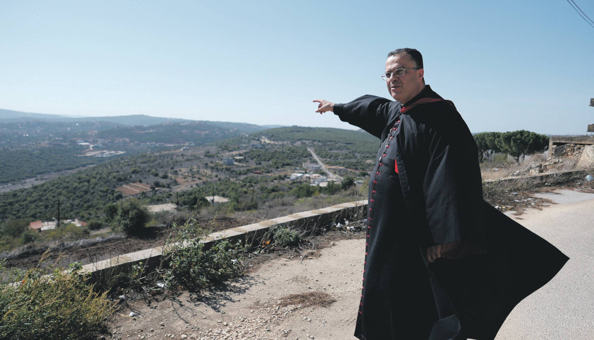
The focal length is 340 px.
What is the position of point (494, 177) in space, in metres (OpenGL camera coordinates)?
(5.06, -0.19, -8.59)

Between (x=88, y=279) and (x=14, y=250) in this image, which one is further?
(x=14, y=250)

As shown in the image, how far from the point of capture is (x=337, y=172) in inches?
2344

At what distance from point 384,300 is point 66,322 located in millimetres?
2129

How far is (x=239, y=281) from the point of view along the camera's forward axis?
3494mm

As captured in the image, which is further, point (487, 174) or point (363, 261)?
point (487, 174)

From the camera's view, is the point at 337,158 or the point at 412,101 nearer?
the point at 412,101

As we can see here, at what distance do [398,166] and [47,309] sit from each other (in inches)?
96.3

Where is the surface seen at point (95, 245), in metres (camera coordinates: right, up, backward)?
(-4.56, -1.71, -7.59)

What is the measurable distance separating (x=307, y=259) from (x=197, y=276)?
4.49ft

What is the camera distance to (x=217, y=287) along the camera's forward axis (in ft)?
11.0

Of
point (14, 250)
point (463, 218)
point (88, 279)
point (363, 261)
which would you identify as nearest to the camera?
point (463, 218)

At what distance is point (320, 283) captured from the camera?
3463mm

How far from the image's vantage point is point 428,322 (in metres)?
1.74

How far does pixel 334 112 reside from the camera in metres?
2.63

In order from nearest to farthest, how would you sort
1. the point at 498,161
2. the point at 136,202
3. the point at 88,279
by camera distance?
the point at 88,279 → the point at 136,202 → the point at 498,161

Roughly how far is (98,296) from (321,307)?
1990mm

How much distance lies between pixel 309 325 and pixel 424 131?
179 cm

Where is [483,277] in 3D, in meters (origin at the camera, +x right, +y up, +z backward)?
(0.92, -0.53, -1.65)

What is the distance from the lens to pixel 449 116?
1674 mm

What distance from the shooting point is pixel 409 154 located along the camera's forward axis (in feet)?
5.75

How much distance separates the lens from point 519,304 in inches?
110

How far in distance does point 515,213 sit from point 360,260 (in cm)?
349
